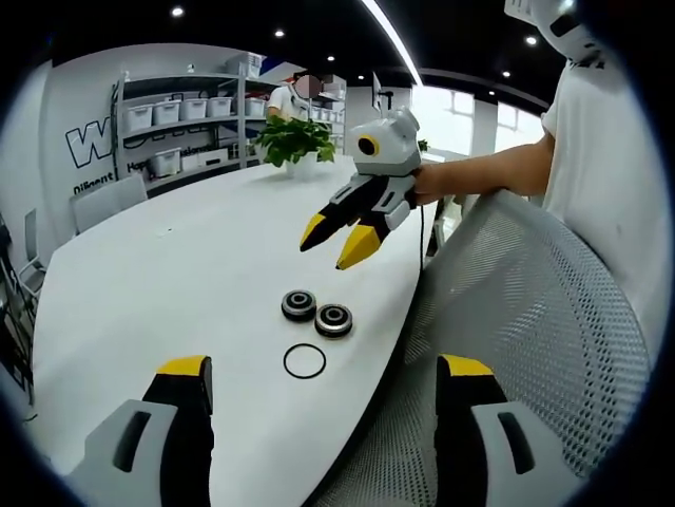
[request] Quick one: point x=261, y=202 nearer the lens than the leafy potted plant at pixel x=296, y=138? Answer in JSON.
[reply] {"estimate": true}
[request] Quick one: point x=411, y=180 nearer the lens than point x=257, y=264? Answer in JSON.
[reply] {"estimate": true}
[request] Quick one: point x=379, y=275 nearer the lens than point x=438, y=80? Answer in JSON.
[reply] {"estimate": true}
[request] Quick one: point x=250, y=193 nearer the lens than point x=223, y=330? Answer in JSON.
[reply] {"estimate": false}
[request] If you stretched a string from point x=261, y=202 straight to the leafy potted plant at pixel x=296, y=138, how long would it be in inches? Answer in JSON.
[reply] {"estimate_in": 14.6}
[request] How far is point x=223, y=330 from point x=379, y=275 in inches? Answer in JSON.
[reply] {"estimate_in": 9.6}
